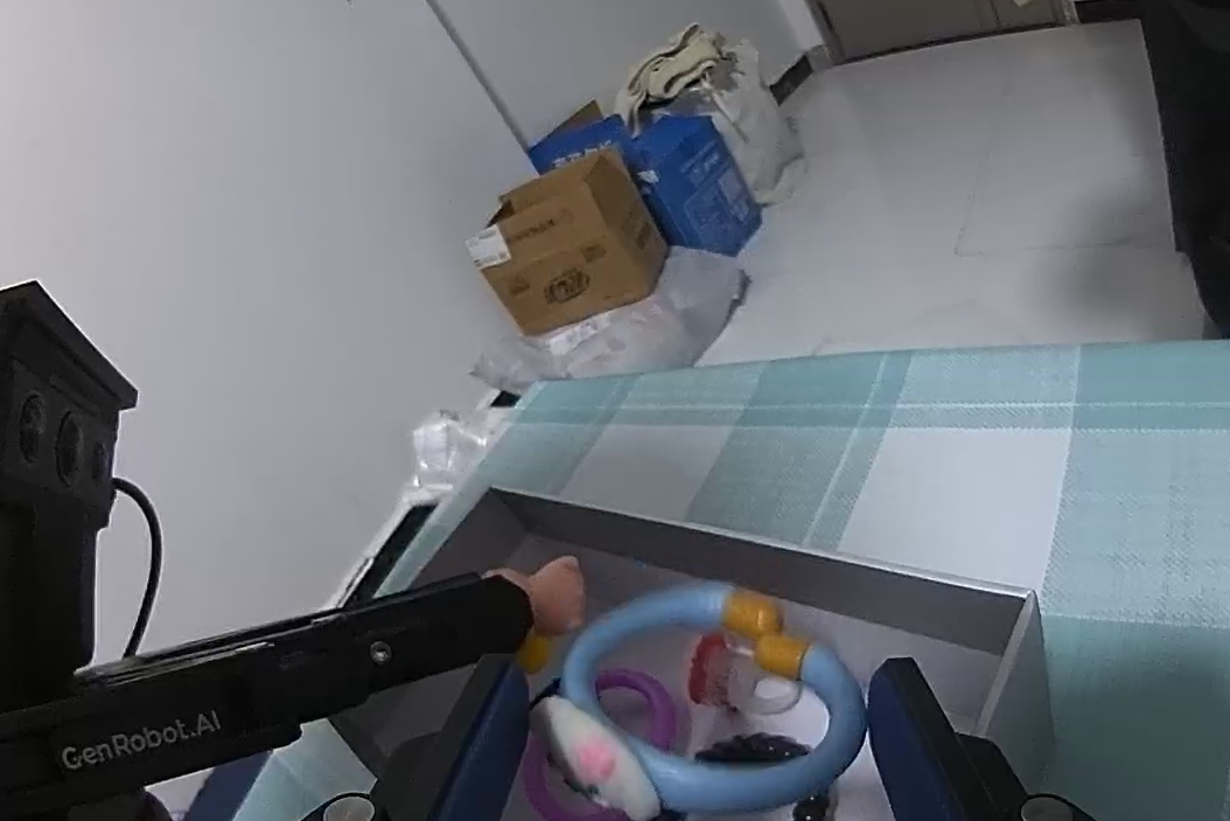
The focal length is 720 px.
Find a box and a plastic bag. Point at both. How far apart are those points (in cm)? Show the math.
Box: pixel (570, 243), depth ≈ 109.3 cm
Plastic bag: pixel (655, 333), depth ≈ 111.3 cm
Gap in the image plane ≈ 20.1 cm
Depth gap = 111.3 − 109.3 = 2.0 cm
Straight-line distance = √(gap in the image plane² + depth gap²) = √(20.1² + 2.0²) = 20.2 cm
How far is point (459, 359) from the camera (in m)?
1.208
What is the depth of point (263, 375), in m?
0.926
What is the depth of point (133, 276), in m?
0.741
